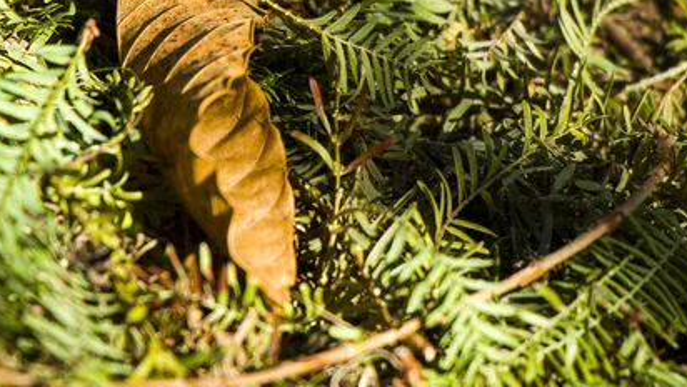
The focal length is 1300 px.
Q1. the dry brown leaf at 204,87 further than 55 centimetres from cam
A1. no

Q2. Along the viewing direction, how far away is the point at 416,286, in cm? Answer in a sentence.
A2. Its depth is about 28.4 centimetres.

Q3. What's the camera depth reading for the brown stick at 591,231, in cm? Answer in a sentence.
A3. I'd estimate 29.1 centimetres.

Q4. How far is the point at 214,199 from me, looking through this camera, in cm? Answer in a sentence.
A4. I'd say 27.9 centimetres.

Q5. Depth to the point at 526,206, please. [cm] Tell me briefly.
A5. Around 31.2 centimetres.

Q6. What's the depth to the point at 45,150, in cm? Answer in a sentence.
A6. It's about 27.4 centimetres away.

